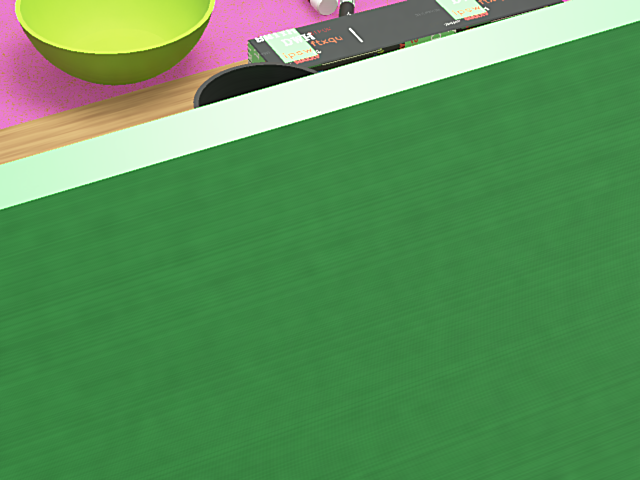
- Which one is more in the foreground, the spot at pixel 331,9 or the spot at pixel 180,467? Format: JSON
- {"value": "spot at pixel 180,467"}
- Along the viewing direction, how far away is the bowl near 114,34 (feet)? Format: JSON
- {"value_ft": 5.1}
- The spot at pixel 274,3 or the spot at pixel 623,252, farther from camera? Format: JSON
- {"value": "spot at pixel 274,3"}
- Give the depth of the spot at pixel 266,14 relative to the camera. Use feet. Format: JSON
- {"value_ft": 5.2}
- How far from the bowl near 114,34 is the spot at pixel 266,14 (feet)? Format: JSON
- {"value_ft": 0.4}
